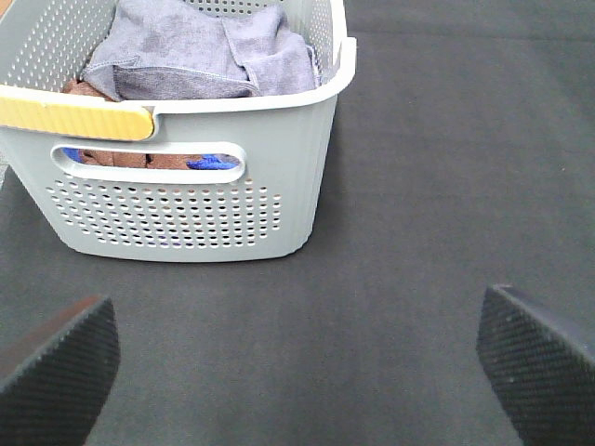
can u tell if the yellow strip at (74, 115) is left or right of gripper Left
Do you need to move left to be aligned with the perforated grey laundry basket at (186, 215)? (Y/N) Y
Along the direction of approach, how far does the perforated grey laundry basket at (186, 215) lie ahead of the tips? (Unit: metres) 0.22 m
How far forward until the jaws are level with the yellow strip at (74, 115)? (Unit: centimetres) 16 cm
